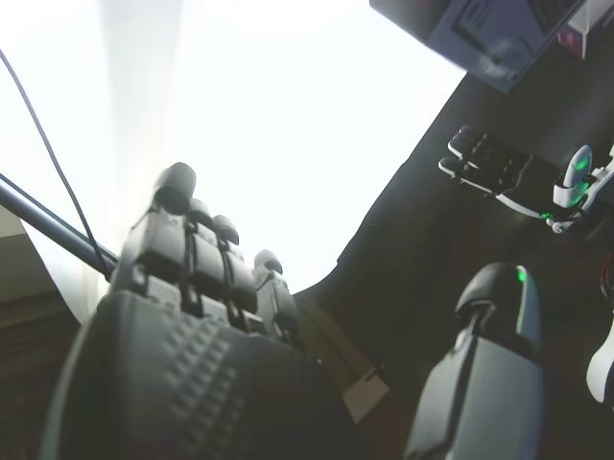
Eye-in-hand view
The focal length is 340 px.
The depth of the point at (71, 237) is 293 mm.
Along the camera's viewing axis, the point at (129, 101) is 208 mm out.
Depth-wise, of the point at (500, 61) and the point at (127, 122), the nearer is the point at (500, 61).
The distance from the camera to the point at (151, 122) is 223 mm.
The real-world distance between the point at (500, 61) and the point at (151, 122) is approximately 215 mm.
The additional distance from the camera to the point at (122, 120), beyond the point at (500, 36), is 75 mm.
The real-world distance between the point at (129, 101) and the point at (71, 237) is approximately 156 mm.
